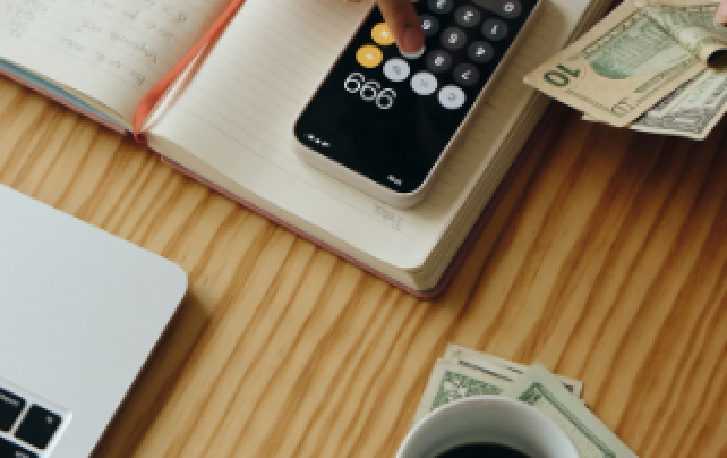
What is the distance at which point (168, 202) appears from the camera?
2.17 feet

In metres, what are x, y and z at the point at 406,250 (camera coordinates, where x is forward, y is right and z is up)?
(0.62, 0.02, -0.01)

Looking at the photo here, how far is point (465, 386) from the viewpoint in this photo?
62 centimetres

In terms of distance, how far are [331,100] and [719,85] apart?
211 millimetres

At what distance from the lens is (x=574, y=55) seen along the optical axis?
651 millimetres

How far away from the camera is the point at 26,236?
24.8 inches

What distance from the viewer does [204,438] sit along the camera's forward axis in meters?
0.61

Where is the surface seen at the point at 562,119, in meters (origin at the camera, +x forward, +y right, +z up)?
(0.68, 0.12, 0.07)

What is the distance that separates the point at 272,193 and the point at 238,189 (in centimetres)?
2

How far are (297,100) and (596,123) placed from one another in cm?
18

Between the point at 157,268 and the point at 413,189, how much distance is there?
0.49 feet

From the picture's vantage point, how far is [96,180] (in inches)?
26.0

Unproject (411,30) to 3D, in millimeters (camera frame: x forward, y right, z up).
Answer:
(643, 27, 114)

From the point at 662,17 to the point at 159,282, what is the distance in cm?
33

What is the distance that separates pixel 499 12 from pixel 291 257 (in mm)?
189

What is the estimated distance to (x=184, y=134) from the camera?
63 centimetres

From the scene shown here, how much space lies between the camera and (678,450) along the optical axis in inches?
24.2

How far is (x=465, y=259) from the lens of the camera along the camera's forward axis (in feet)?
2.13
